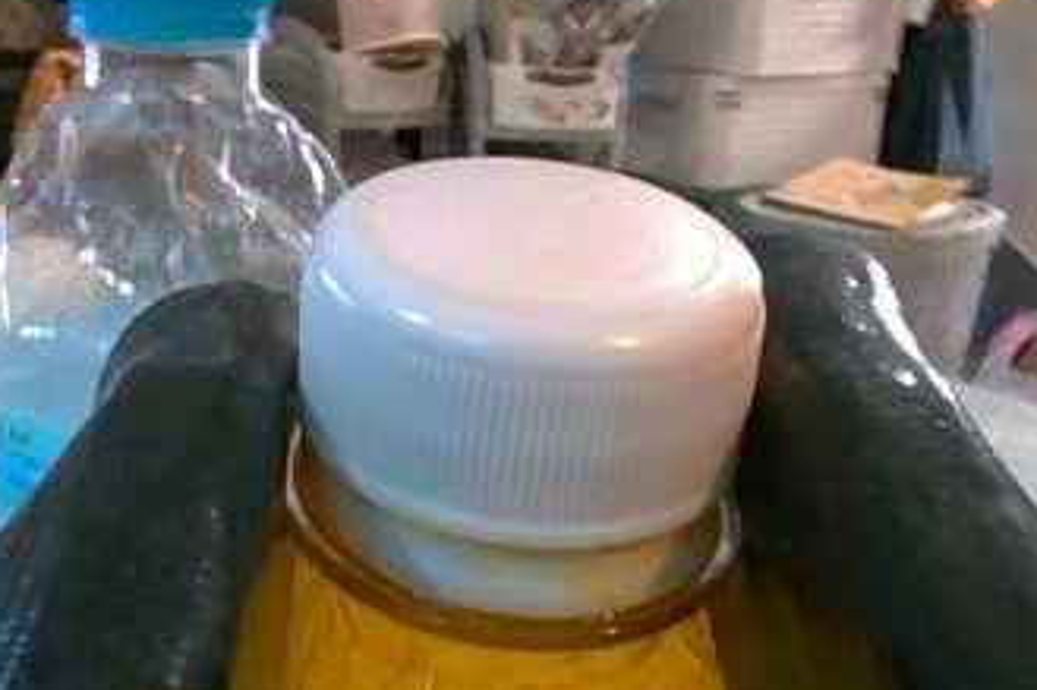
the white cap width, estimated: 26 mm.
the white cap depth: 67 mm.
